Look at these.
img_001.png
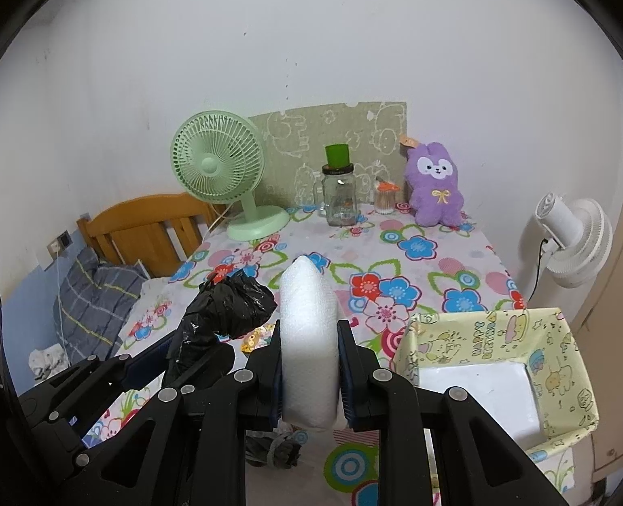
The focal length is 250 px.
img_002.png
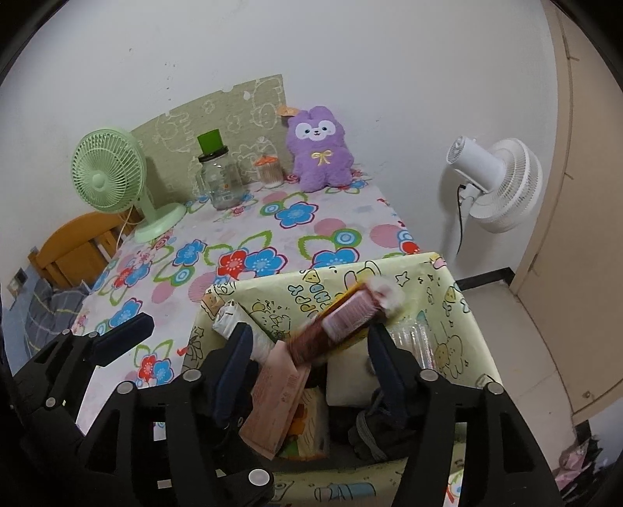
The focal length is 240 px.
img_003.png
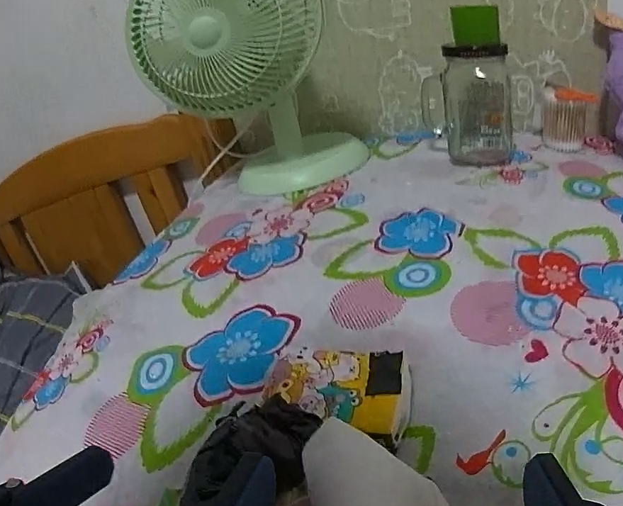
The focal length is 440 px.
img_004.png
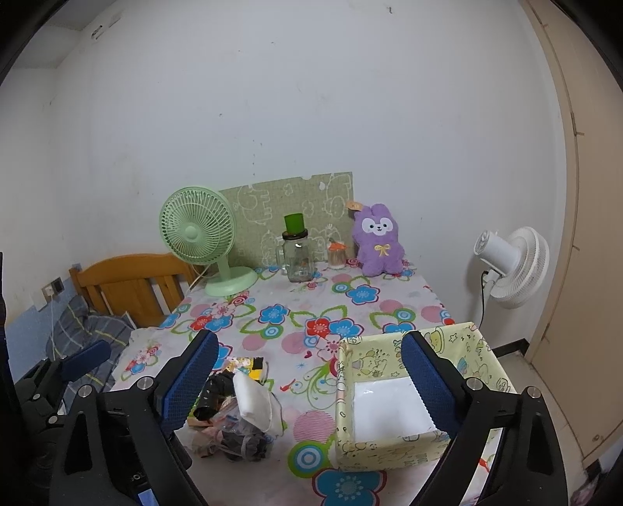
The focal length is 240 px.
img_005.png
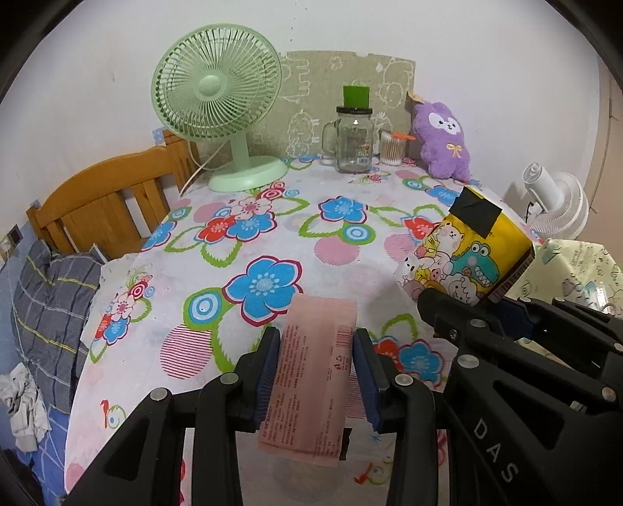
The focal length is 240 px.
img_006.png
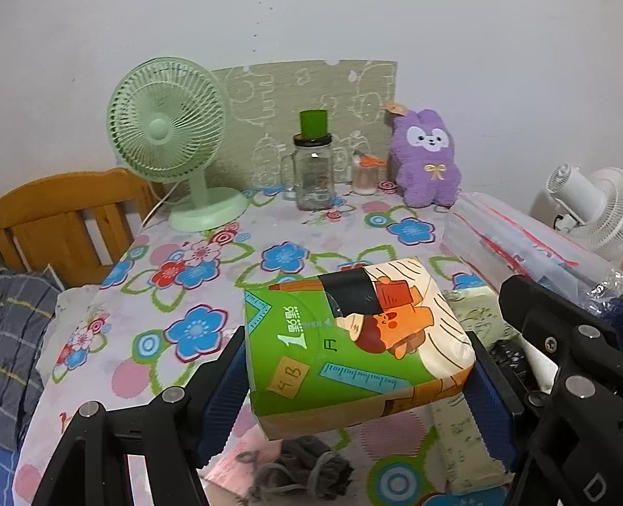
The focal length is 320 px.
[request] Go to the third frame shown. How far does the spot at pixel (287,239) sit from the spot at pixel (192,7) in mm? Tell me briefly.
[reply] Roughly 259 millimeters in a straight line.
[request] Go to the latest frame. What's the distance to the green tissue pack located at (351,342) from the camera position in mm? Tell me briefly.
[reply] 99 millimeters, roughly.
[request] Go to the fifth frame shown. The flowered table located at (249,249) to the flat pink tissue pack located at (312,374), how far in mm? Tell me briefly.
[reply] I get 215 millimeters.
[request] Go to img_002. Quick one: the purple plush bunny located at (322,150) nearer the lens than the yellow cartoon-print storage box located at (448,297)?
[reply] No
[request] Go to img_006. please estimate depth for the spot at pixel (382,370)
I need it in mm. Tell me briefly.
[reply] It's 90 millimeters away.
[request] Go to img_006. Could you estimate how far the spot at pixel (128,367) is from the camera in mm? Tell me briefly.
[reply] That's 322 millimeters.
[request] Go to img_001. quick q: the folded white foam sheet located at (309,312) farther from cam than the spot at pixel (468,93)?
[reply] No
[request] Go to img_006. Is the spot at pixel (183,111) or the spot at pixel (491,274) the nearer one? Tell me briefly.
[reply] The spot at pixel (491,274) sits closer.
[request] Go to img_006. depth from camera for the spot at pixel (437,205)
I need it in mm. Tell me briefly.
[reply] Estimated at 603 millimeters.
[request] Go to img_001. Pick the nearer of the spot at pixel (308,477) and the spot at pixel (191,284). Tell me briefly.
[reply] The nearer one is the spot at pixel (308,477).
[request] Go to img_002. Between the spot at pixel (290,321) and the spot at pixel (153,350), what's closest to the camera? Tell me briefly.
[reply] Looks like the spot at pixel (290,321).
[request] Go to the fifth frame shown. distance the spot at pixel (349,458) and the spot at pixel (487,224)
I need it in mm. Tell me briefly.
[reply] Straight line: 165 millimeters.
